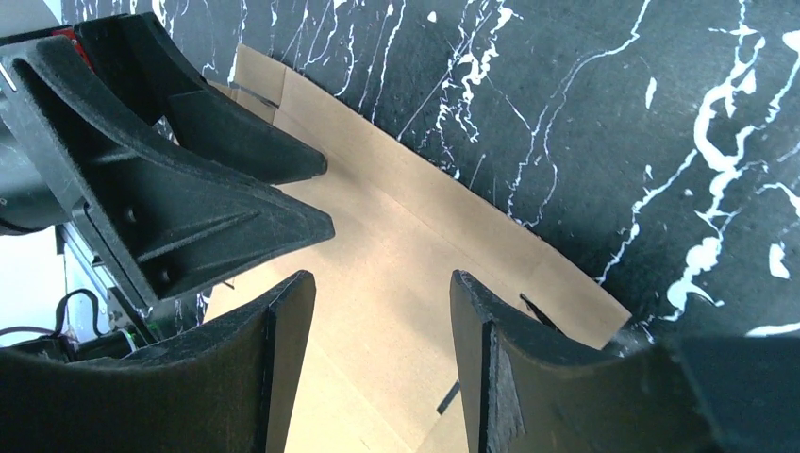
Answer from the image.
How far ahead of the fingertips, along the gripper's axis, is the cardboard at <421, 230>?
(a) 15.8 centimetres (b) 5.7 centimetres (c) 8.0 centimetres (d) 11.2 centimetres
(b) 5.7 centimetres
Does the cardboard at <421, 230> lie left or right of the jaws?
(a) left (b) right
(b) right
